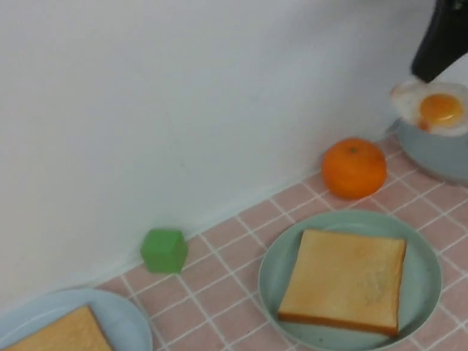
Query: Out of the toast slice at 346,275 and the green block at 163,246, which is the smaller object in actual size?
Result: green block
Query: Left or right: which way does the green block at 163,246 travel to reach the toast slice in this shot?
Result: right
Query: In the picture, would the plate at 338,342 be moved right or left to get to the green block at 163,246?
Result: left
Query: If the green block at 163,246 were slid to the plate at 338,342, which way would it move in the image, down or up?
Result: down
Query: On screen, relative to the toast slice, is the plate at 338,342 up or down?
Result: down
